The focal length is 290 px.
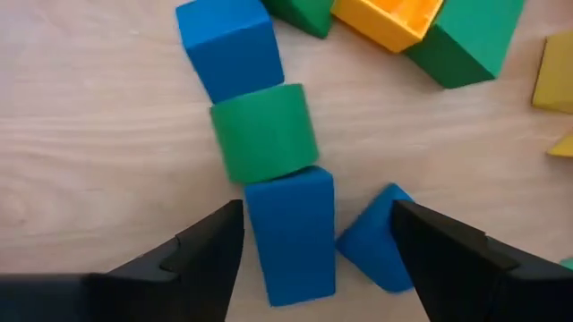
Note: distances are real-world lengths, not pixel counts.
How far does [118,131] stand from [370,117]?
0.10 metres

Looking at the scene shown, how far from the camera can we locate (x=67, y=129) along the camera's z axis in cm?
11.1

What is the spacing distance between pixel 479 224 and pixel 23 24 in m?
0.20

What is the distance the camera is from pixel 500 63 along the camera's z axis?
10.1 centimetres

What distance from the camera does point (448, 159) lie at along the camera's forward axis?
128 millimetres

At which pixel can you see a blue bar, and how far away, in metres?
[291, 234], 0.106 metres

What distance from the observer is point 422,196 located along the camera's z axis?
0.425 ft

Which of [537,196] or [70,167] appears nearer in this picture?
[70,167]

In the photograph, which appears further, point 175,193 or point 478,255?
point 175,193

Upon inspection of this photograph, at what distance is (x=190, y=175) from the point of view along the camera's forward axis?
118 millimetres

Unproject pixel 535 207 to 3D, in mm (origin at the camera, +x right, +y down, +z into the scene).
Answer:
(117, 21, 136)

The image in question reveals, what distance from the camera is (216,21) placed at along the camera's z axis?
0.317ft

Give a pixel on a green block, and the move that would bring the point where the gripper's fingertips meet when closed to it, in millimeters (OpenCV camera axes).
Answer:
[264,132], offset (-18, -30, -10)

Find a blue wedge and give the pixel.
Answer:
(374,249)

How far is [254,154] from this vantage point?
101 mm

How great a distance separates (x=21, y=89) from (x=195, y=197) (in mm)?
75

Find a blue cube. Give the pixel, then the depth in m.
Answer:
[229, 45], 0.096 m

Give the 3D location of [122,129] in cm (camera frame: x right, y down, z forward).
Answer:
(-6.5, -1.4, 11.3)

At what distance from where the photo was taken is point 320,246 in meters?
0.11

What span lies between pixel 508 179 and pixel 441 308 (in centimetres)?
8.9
